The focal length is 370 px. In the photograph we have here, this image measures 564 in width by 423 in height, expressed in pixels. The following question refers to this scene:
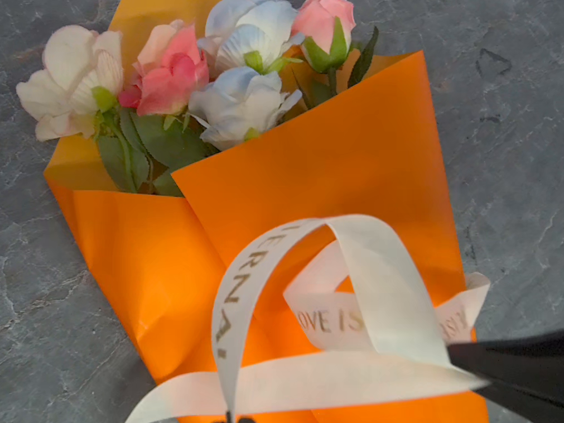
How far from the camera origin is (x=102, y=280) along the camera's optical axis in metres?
0.24

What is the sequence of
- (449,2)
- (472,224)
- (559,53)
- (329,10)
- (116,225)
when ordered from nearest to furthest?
1. (116,225)
2. (329,10)
3. (472,224)
4. (449,2)
5. (559,53)

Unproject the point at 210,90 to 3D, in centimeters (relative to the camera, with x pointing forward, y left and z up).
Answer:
(25.9, 5.1, 7.8)

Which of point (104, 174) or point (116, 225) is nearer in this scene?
point (116, 225)

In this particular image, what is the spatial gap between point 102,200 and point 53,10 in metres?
0.18

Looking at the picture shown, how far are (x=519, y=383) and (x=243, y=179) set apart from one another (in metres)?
0.18

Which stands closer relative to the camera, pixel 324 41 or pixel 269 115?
pixel 269 115

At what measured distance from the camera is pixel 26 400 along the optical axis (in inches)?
9.14

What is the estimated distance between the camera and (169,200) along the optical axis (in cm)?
24.2

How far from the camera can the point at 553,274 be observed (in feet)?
1.39

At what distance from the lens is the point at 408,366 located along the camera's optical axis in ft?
0.54

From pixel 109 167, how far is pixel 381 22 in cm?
30.9

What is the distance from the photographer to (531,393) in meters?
0.15

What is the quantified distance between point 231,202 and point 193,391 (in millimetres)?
121

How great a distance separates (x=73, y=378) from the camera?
0.25 meters

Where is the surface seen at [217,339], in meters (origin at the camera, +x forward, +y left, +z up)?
(0.104, 0.019, -0.034)

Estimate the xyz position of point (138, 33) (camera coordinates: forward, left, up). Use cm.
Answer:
(31.7, 12.6, 14.4)

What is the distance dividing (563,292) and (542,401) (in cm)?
33.1

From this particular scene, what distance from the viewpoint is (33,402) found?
23.3 cm

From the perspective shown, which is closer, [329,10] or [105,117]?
[105,117]

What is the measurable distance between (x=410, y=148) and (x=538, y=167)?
20.8 cm

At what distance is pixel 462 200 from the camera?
1.324ft

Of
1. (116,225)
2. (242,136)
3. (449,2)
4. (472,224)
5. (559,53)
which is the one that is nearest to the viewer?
(116,225)
